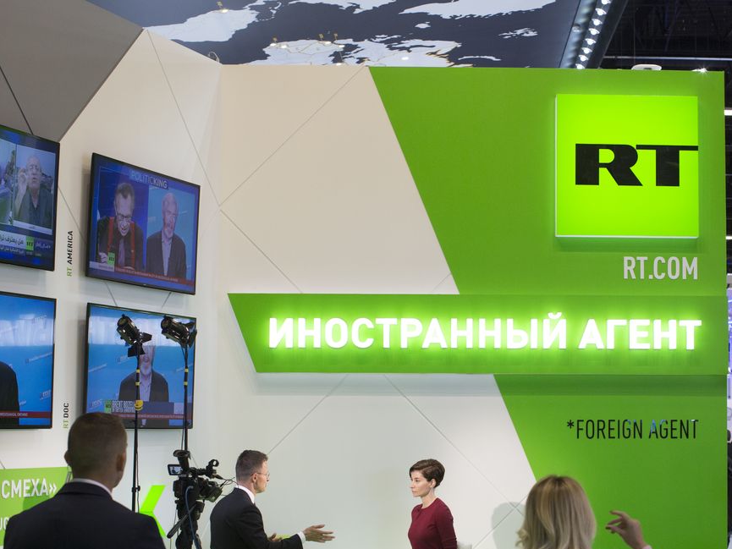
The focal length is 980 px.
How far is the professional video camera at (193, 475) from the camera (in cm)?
458.2
